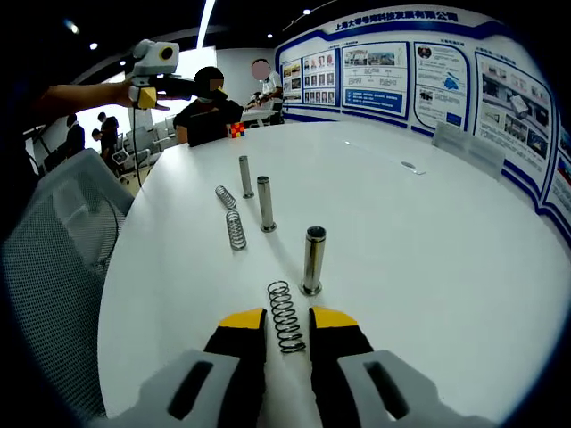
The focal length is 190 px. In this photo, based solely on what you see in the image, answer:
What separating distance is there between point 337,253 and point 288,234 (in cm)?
5.4

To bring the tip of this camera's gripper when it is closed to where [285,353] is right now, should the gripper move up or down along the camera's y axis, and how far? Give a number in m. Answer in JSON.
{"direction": "down", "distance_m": 0.022}

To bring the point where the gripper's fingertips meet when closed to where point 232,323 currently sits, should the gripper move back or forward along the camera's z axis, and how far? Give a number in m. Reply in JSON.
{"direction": "back", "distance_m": 0.039}

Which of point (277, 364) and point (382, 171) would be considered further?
point (382, 171)

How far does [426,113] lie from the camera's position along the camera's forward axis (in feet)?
4.549

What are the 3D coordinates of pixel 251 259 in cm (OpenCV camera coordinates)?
(-3.4, 3.5, 16.5)

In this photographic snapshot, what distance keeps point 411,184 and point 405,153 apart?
10.34 inches

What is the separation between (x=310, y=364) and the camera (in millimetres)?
91

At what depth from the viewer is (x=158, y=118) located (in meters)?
3.157

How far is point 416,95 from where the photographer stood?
1389 mm

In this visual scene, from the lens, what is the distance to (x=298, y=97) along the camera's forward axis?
133.29 inches

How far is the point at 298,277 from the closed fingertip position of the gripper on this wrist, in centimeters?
2.8

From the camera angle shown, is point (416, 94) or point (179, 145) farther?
point (416, 94)

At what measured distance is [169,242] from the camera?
0.183 meters

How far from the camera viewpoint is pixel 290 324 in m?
0.115

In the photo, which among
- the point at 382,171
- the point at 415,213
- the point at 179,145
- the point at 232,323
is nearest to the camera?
the point at 232,323

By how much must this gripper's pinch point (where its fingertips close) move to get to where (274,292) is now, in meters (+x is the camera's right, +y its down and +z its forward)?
(-0.015, -0.007, 0.012)

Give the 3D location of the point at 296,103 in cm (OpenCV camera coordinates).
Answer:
(17.3, -254.0, 353.3)

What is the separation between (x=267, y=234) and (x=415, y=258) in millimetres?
155

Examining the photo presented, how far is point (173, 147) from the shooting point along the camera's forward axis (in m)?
0.662

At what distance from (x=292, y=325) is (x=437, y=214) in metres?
0.252

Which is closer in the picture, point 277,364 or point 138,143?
point 277,364

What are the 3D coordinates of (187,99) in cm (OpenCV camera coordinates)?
(-17.7, -21.3, 24.5)

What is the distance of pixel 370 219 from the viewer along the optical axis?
0.685ft

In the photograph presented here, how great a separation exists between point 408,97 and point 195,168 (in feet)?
7.633

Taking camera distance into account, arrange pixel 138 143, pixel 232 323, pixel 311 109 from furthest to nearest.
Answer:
pixel 311 109 → pixel 138 143 → pixel 232 323

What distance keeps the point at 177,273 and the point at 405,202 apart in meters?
0.299
